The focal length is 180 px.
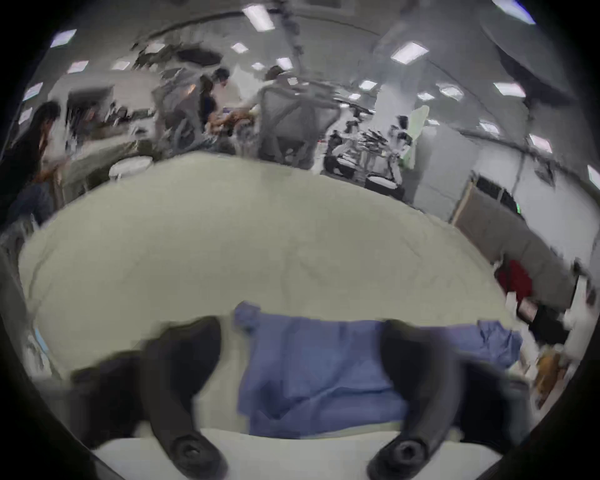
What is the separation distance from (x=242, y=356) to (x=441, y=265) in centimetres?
61.4

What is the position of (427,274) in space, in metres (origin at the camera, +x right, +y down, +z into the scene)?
(0.341, 0.091, 0.396)

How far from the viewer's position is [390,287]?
0.32m

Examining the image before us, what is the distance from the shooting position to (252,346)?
0.574 feet

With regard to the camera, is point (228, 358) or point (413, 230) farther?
point (413, 230)

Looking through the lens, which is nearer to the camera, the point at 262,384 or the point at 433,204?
the point at 262,384

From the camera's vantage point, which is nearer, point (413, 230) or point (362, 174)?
point (413, 230)

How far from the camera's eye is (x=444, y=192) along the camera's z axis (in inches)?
99.03

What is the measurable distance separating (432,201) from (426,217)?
250.6 cm

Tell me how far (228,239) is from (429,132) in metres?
3.81

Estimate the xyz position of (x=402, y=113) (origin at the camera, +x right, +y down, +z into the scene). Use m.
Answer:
(3.177, -3.968, 4.035)

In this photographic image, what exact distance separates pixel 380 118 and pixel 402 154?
3.08 m

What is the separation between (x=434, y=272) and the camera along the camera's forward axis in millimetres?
418

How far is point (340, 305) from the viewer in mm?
258

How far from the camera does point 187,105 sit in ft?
2.75

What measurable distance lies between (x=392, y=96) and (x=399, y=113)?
602mm

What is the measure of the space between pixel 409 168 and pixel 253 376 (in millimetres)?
3923

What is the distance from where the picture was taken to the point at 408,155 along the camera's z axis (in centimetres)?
284.3

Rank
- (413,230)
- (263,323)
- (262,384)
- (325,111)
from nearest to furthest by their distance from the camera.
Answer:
(262,384) < (263,323) < (413,230) < (325,111)

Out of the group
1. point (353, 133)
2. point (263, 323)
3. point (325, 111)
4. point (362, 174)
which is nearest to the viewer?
point (263, 323)

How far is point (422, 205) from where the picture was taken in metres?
2.78

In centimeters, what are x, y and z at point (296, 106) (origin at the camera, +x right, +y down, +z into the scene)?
(-2.2, -73.6, 79.6)

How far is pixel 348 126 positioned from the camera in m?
3.04
